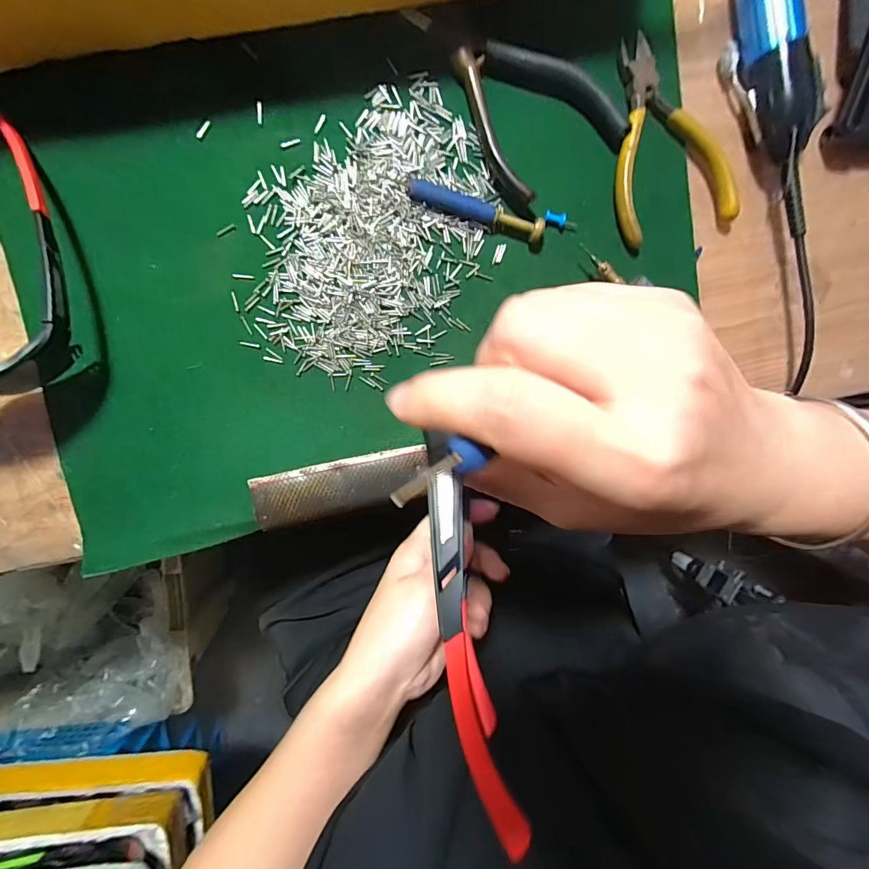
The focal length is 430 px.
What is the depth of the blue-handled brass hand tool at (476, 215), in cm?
26.5
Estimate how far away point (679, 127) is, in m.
0.265
